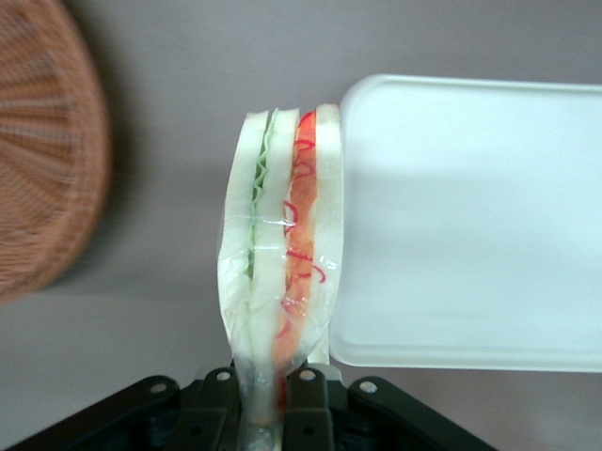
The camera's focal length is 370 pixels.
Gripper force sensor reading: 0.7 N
**Is it more than 9 inches from the camera to pixel (488, 163)? (Y/N)**
Y

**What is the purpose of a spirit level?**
A spirit level is used to check whether a surface is horizontal or vertical.

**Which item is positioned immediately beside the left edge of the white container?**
The wrapped sandwich is immediately beside the left edge of the white container.

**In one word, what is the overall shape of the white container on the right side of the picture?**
Rectangular

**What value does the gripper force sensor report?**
0.7 N

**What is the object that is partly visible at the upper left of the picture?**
It is a brown woven wicker basket.

**Kindly provide the distance between the basket located at (48, 149) and pixel (55, 90).**
1.8 inches

